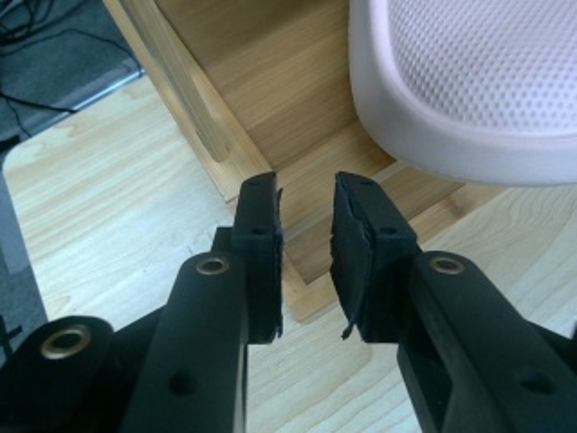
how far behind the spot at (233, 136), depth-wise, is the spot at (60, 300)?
0.178 m
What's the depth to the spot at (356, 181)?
0.112 m
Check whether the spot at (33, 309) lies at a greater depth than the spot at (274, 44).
yes
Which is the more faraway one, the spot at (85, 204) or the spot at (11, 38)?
the spot at (11, 38)
